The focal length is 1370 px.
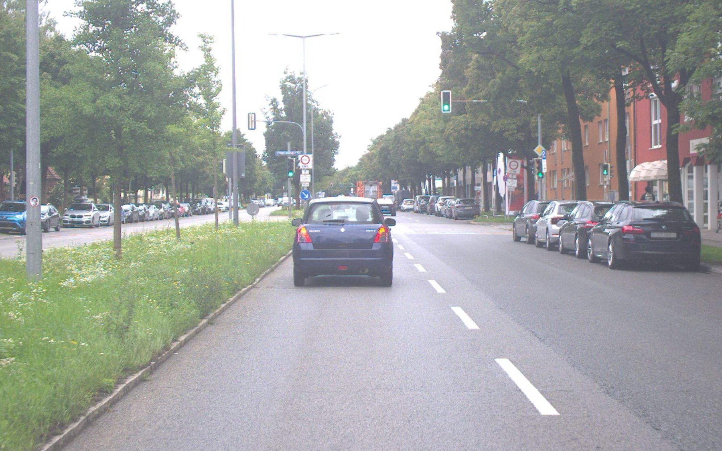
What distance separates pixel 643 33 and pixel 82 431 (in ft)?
87.9

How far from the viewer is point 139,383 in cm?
1058

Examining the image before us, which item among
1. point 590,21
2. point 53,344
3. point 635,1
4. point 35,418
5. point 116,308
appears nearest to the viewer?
point 35,418

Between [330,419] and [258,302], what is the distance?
10225 mm

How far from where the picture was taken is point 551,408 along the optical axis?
10.1m

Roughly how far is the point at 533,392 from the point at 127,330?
11.1 feet

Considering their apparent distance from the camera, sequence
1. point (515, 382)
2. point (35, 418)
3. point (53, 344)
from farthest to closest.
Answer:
point (515, 382), point (53, 344), point (35, 418)

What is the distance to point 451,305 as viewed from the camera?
19.3 meters

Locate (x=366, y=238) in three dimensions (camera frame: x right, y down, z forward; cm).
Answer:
(9, 21, 2191)

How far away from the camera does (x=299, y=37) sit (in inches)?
3073

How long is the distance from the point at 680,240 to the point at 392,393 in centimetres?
1831

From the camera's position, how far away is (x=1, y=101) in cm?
6789

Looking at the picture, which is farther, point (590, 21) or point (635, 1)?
point (590, 21)

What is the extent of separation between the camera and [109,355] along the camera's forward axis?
10399 millimetres

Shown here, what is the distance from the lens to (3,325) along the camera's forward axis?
1135cm

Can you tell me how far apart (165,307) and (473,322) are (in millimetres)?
4577

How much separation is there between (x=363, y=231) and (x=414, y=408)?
12.0 m

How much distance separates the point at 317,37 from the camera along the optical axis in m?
78.0

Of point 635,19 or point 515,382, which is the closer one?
point 515,382

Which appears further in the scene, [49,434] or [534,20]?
[534,20]

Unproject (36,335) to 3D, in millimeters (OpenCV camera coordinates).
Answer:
(-2621, 886, 11125)

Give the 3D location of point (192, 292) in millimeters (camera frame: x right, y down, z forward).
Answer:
(-2015, 800, 16439)

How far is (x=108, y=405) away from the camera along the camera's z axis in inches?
374
